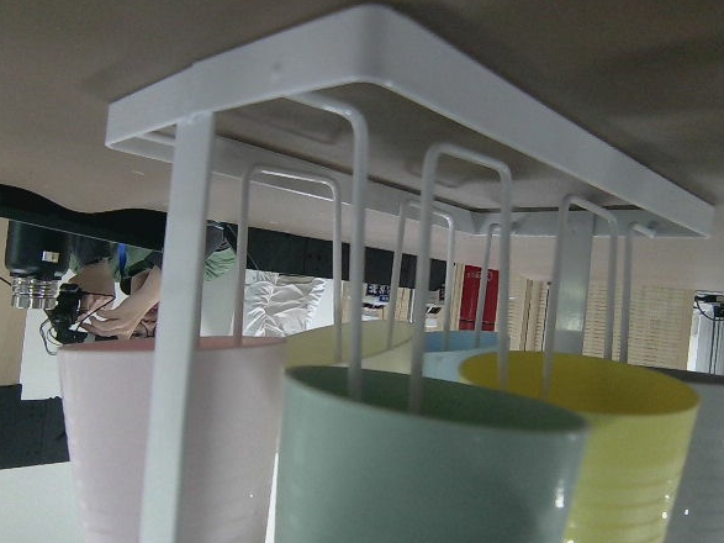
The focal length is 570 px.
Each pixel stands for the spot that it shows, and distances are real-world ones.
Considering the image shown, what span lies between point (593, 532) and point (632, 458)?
2.3cm

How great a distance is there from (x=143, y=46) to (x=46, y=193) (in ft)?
1.265

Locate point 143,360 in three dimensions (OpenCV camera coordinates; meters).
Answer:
(-0.063, 0.026, 0.165)

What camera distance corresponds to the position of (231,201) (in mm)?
431

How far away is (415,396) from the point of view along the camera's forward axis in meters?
0.165

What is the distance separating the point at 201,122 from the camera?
0.148m

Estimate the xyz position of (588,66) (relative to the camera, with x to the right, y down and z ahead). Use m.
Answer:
(0.050, -0.045, 0.127)

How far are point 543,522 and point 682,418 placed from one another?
69mm

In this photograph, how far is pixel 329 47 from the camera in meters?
0.113

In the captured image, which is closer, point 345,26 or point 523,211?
point 345,26

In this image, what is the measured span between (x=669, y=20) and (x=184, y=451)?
140mm

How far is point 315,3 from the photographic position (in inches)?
4.40

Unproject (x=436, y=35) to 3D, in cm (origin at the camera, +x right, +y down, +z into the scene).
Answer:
(1.5, -4.9, 11.9)

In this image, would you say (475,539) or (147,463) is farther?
(147,463)

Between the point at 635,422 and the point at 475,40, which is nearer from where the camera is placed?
the point at 475,40

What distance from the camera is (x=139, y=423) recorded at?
165mm

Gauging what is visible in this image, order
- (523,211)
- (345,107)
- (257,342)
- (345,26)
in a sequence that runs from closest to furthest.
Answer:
(345,26)
(345,107)
(257,342)
(523,211)

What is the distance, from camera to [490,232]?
34.9 cm

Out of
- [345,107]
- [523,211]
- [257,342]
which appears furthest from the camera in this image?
[523,211]

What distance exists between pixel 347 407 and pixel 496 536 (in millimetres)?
39

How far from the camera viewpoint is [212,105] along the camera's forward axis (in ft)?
0.466

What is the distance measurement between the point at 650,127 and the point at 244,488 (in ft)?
0.531

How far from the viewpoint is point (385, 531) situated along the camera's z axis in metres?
0.112
